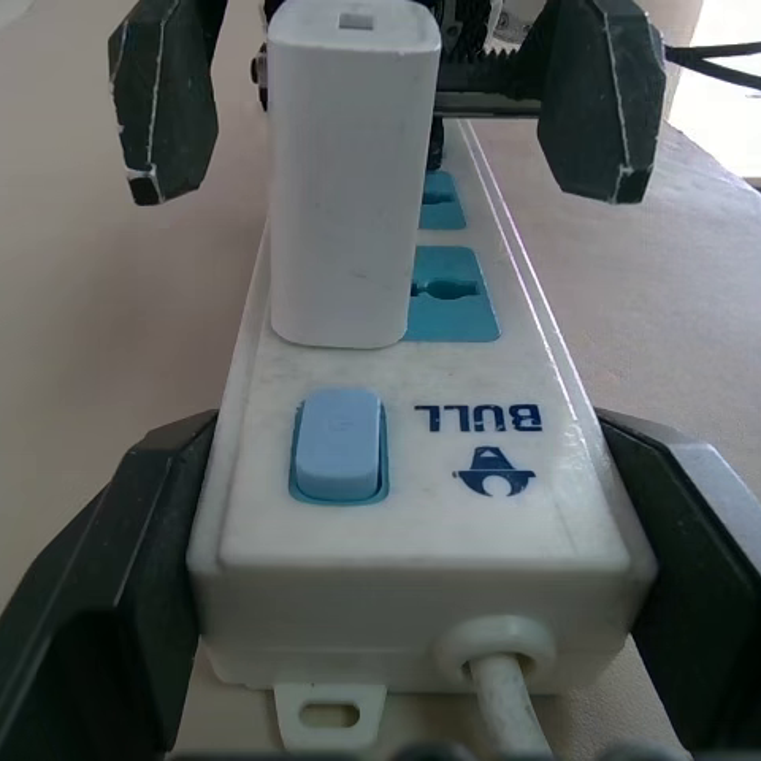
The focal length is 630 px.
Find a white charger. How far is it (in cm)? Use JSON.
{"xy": [349, 176], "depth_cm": 8.7}
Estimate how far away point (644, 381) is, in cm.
14.3
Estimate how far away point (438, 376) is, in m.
0.098
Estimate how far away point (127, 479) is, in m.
0.076
